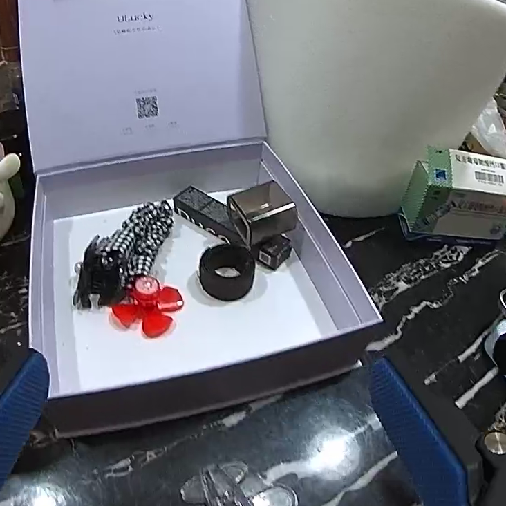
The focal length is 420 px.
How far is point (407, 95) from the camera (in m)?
0.323
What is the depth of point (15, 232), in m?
0.394
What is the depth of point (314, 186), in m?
0.400
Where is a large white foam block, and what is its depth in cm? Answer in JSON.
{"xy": [378, 61], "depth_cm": 31.3}
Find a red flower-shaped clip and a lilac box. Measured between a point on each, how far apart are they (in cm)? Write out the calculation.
Red flower-shaped clip: pixel (151, 301), depth ≈ 30.7 cm
Lilac box: pixel (139, 64), depth ≈ 36.8 cm
Offset across the image ≈ 20.8 cm
Depth offset = 36.8 − 30.7 = 6.1 cm
Straight-line distance = √(offset across the image² + depth offset²) = √(20.8² + 6.1²) = 21.7 cm
